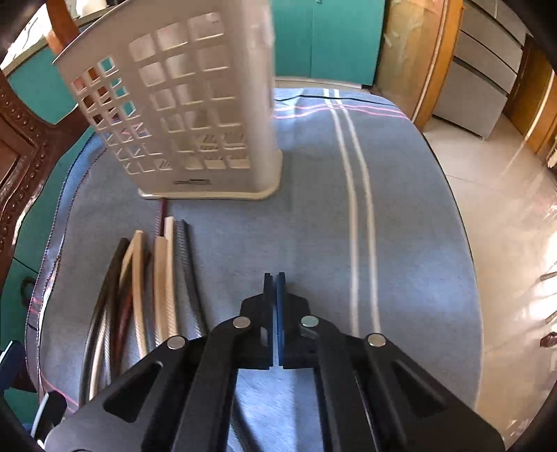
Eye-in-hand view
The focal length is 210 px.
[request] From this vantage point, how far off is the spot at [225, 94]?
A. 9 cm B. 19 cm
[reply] A.
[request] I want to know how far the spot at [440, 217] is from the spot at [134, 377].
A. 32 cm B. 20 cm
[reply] B.
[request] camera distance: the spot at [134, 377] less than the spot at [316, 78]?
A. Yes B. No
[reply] A.
